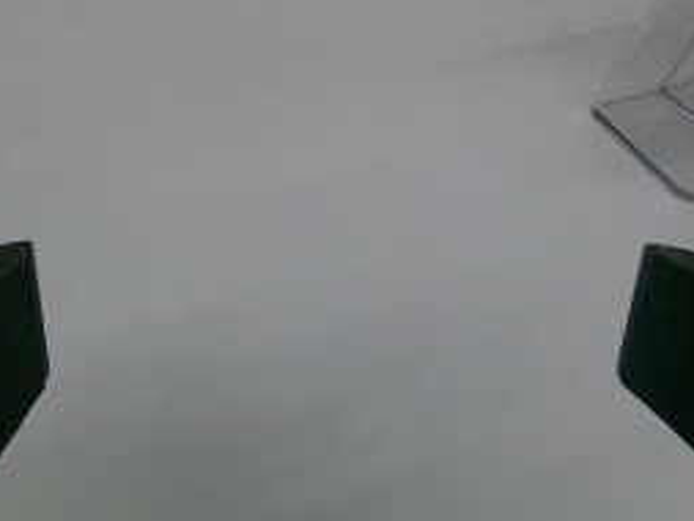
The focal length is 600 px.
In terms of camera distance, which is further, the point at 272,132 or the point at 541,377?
the point at 272,132

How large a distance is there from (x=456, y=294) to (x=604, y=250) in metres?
0.059

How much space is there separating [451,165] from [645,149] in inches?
3.19

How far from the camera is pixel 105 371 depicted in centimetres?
15.3

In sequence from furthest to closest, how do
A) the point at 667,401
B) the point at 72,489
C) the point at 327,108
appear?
1. the point at 327,108
2. the point at 72,489
3. the point at 667,401

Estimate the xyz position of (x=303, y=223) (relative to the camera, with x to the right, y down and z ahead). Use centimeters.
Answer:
(-1.5, -1.2, 19.5)

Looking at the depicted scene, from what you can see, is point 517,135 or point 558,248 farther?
point 517,135

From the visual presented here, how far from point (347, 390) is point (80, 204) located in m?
0.104

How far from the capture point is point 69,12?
24.6cm

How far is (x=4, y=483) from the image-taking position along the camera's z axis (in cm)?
13.2

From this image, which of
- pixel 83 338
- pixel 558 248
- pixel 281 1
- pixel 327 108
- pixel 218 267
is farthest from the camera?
pixel 281 1

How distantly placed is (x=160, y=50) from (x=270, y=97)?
0.172 feet

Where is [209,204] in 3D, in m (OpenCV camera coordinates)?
(-0.046, -0.019, 0.194)

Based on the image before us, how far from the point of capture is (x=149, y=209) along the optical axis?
0.188 m

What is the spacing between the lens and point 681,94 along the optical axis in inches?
10.17

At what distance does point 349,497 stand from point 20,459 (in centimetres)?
8.0

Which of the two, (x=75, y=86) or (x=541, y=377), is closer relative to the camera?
(x=541, y=377)

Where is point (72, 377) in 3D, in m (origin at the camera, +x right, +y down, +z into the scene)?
(-0.072, 0.031, 0.151)

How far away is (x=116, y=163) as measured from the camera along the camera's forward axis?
19.8 cm

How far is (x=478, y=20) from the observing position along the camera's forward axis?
0.291m

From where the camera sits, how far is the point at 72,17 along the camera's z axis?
9.59 inches

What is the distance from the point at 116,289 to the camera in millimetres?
169

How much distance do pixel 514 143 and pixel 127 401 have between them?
0.171 meters
